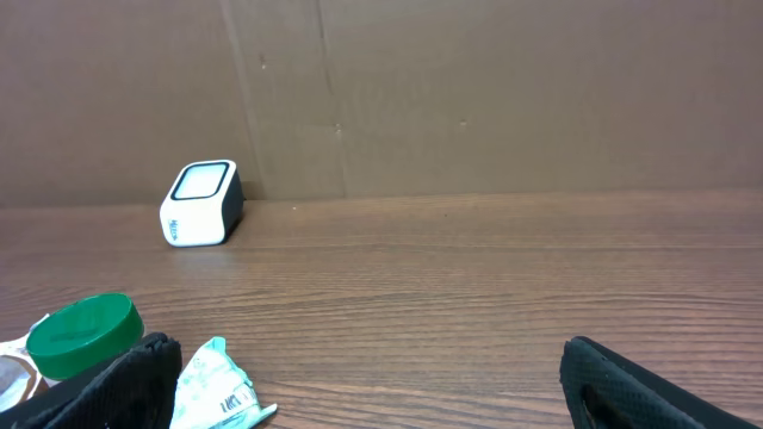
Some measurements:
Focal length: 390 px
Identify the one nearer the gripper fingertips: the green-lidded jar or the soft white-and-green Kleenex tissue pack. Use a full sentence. Between the soft white-and-green Kleenex tissue pack and the green-lidded jar, the end-of-arm tool is nearest to the soft white-and-green Kleenex tissue pack.
